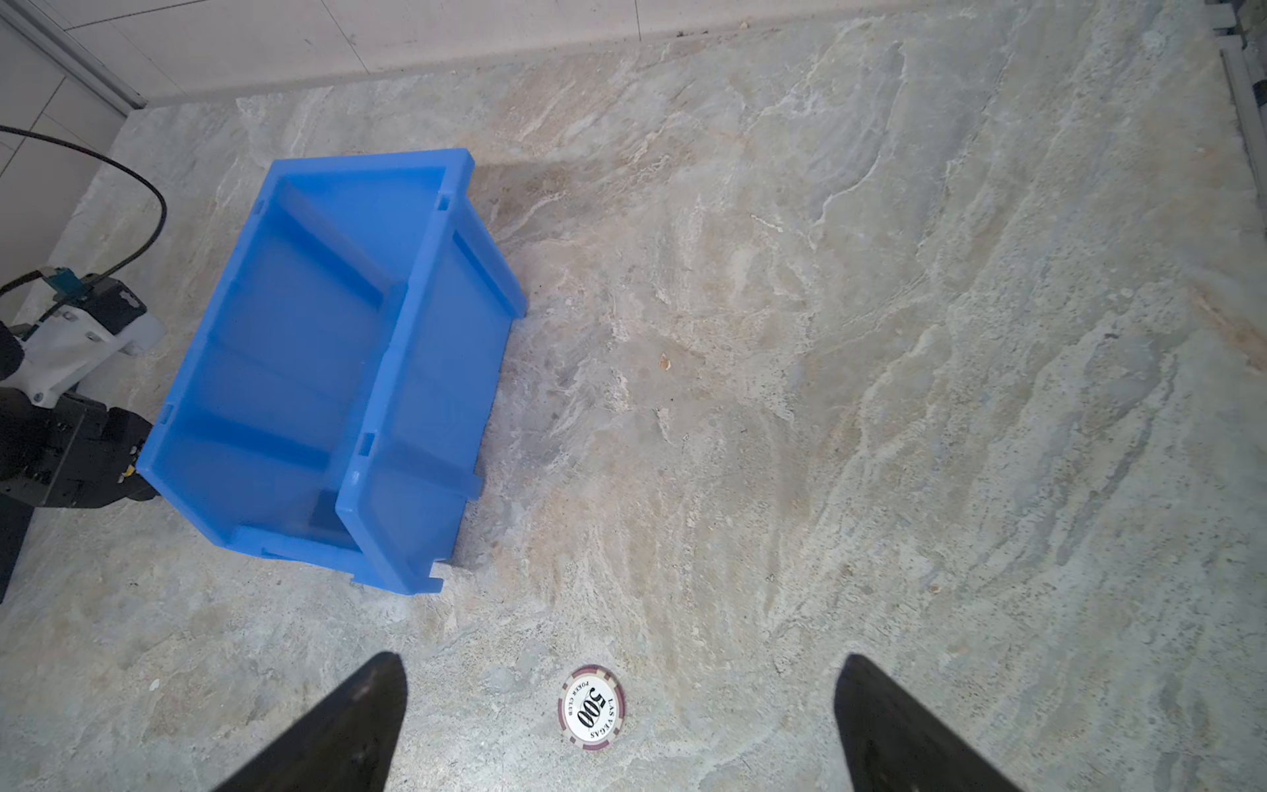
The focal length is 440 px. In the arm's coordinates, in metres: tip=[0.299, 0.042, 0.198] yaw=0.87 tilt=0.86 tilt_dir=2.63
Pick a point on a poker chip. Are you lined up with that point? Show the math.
Poker chip: at (591, 702)
Spot straight below the gripper: (688, 621)
Offset right in the image ≈ -0.059 m
Offset up in the image ≈ -0.042 m
Image right, in the arm's axes = (cos(yaw), sin(yaw)) = (cos(0.87), sin(0.87)) = (0.645, 0.764)
Image up, in the arm's axes = (-sin(yaw), cos(yaw)) = (-0.764, 0.645)
Move = offset right × image right + offset up × image up = -0.059 × (0.645, 0.764) + (-0.042) × (-0.764, 0.645) = (-0.006, -0.072) m
New position = tip + move = (0.299, 0.042) + (-0.006, -0.072) = (0.293, -0.030) m
Length of the move = √((-0.006)² + (-0.072)²) = 0.072 m
Lined up (within 0.02 m)? 0.072 ≥ 0.02, so no
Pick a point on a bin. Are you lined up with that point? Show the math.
Bin: at (310, 452)
Spot straight below the gripper: (688, 621)
Offset right in the image ≈ -0.281 m
Offset up in the image ≈ 0.105 m
Image right, in the arm's axes = (cos(yaw), sin(yaw)) = (cos(0.87), sin(0.87)) = (0.645, 0.764)
Image up, in the arm's axes = (-sin(yaw), cos(yaw)) = (-0.764, 0.645)
Move = offset right × image right + offset up × image up = -0.281 × (0.645, 0.764) + 0.105 × (-0.764, 0.645) = (-0.261, -0.147) m
New position = tip + move = (0.299, 0.042) + (-0.261, -0.147) = (0.038, -0.105) m
Length of the move = √((-0.261)² + (-0.147)²) = 0.300 m
Lined up (within 0.02 m)? 0.300 ≥ 0.02, so no
